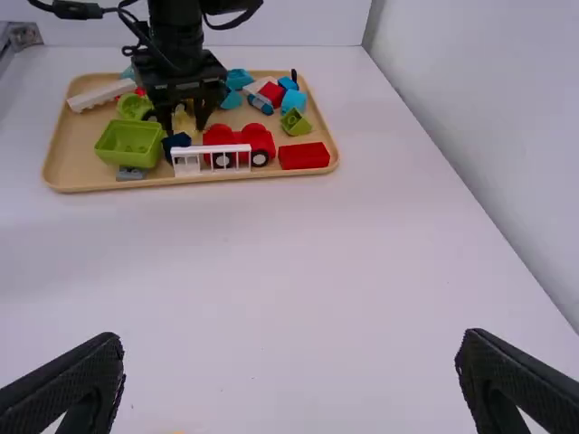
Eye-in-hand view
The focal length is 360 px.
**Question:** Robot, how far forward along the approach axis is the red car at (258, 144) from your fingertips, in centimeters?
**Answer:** Roughly 39.3 centimeters ahead of the tips.

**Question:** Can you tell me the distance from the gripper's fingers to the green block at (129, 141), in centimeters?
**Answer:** About 43.0 centimeters.

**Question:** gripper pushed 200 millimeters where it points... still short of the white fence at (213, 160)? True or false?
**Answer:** true

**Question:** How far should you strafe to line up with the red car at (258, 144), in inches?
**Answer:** Roughly 1.8 inches left.

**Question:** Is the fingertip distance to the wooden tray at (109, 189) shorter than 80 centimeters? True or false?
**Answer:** true

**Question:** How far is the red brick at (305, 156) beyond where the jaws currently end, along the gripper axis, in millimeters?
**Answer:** 394 millimeters forward.

